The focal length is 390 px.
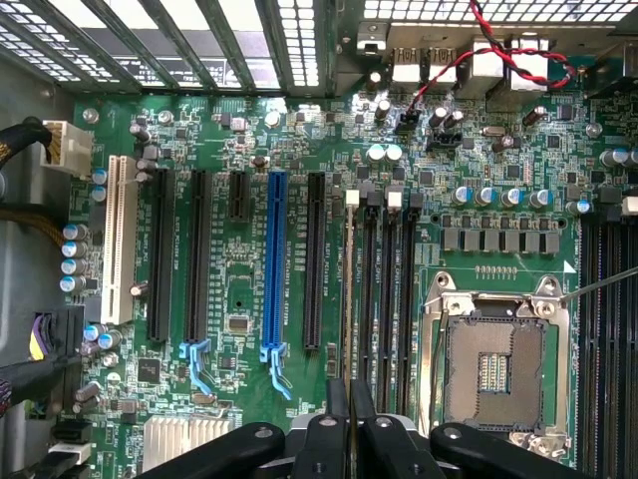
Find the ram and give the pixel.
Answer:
(351, 289)

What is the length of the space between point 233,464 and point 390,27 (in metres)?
0.182

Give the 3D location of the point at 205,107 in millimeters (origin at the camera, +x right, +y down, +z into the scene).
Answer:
(-61, -75, 213)

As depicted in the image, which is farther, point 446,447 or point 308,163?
point 308,163

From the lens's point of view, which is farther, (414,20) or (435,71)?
(435,71)

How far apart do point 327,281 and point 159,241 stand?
0.092m

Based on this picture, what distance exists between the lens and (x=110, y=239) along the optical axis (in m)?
0.197

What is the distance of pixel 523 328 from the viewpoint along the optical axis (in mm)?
204

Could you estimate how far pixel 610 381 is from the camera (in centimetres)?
20.0

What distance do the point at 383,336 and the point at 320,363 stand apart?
36mm

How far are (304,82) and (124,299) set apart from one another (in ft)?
0.471

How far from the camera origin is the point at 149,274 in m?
0.209

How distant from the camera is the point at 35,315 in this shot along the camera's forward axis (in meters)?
0.187

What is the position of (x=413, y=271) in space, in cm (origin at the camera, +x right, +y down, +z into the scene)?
(5.0, 1.5, 20.6)

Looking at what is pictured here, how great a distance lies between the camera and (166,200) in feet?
0.684

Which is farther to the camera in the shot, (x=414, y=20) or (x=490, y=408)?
(x=490, y=408)

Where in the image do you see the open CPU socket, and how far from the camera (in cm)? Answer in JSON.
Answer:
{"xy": [493, 370], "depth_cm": 20.4}

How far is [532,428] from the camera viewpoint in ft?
0.662

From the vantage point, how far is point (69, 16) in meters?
0.147
